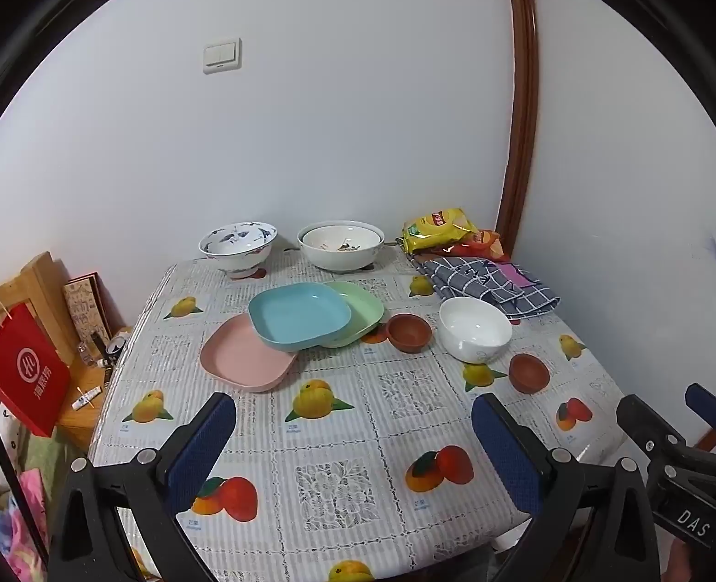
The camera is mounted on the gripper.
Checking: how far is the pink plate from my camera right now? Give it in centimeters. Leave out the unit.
38.7
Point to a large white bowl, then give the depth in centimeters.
(340, 244), 71.3 cm
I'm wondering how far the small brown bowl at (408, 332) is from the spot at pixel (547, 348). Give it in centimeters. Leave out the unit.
28.1
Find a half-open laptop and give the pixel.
not visible
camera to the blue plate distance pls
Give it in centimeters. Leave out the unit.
43.6
